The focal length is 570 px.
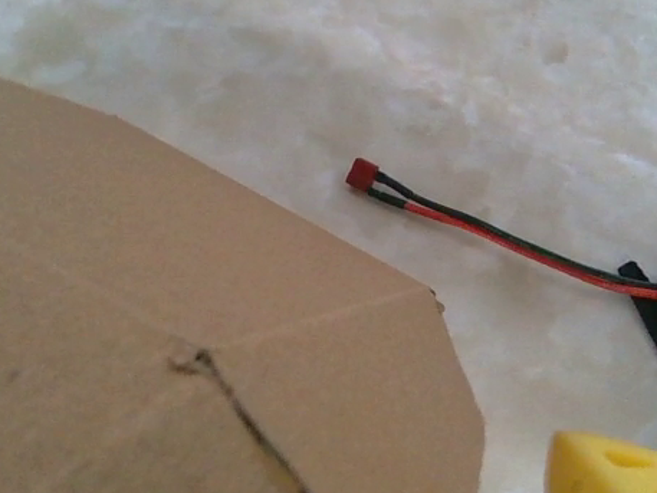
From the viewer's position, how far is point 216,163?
0.279 m

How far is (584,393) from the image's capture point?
0.222 metres

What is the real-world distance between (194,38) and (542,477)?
275 millimetres

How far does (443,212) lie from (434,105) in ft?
0.217

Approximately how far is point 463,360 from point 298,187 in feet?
0.361

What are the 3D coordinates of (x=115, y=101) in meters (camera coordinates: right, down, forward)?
(-0.109, -0.075, 0.299)

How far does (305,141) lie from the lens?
11.07 inches

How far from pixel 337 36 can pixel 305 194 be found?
99 millimetres

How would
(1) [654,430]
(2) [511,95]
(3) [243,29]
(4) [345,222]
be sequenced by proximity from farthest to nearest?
(3) [243,29] → (2) [511,95] → (4) [345,222] → (1) [654,430]

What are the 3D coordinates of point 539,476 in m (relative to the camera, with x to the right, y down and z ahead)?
(0.081, 0.089, 0.210)

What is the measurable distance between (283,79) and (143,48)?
81mm

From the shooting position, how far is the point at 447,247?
0.828 ft

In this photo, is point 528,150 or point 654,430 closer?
point 654,430

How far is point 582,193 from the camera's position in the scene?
0.259m

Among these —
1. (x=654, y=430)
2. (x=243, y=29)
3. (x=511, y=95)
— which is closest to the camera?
(x=654, y=430)

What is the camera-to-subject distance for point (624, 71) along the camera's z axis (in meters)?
0.287

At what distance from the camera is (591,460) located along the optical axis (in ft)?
0.251

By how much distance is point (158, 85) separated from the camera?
0.991 ft

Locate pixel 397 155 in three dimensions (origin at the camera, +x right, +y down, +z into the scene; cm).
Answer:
(3.4, -4.4, 27.4)

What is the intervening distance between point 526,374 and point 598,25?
20.3 cm

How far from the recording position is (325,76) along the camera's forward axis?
0.975 feet

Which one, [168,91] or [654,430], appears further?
[168,91]

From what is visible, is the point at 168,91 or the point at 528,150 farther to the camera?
the point at 168,91
